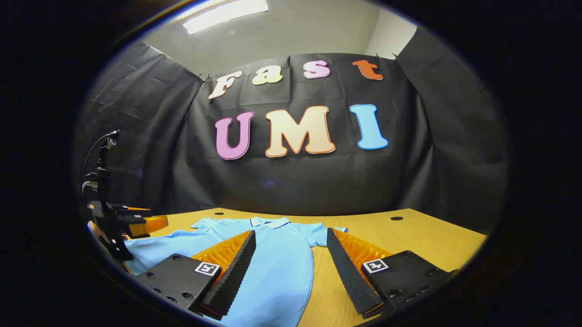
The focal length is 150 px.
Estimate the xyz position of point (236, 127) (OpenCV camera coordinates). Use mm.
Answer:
(-325, -273, 789)

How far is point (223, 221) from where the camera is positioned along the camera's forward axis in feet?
1.723

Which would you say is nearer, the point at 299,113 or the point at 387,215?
the point at 387,215

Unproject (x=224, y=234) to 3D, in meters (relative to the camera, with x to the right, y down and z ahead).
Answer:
(-0.216, 0.247, 0.388)

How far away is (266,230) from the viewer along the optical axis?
1.488 ft

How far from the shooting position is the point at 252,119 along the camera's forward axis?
78.3 centimetres

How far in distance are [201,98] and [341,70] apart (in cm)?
109.6

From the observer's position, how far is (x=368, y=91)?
0.672 m

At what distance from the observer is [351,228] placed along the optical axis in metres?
0.449

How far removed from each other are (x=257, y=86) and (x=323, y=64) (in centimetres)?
54.0

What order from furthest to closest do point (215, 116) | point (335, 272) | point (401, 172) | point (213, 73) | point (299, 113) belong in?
point (213, 73)
point (215, 116)
point (299, 113)
point (401, 172)
point (335, 272)

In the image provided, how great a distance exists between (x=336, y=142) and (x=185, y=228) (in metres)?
0.800

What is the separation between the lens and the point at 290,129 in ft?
2.442

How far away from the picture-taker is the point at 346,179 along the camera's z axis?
2.171 ft

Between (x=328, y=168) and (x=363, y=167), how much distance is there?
0.587 ft

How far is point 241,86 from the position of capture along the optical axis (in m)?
0.839

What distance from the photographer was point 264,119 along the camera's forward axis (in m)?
0.773

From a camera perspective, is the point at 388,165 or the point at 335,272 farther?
the point at 388,165

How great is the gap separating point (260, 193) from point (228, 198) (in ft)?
0.740

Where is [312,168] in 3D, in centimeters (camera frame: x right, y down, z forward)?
(10.5, 0.6, 70.2)

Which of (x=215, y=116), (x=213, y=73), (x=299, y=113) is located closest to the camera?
(x=299, y=113)

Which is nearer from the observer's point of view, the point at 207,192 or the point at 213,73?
the point at 207,192

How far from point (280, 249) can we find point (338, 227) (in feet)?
0.821
